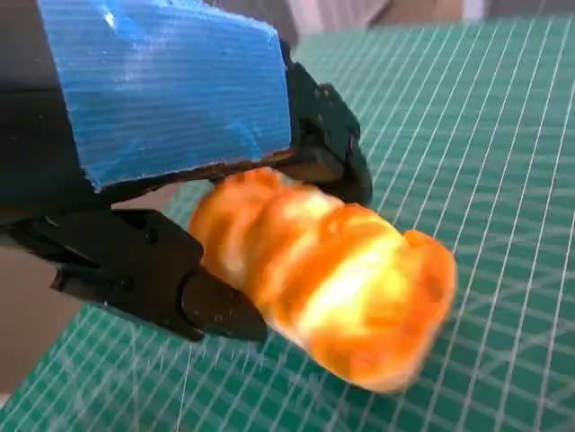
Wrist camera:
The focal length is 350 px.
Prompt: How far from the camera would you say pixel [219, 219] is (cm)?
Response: Around 13.1 cm.

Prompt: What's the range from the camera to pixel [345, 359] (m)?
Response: Approximately 0.106 m.

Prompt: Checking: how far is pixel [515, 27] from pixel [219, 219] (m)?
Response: The distance is about 0.231 m.

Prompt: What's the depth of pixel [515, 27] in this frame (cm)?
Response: It's roughly 22.4 cm from the lens.

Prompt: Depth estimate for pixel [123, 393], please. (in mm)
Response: 161 mm from the camera.

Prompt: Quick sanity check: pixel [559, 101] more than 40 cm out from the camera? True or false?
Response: False.

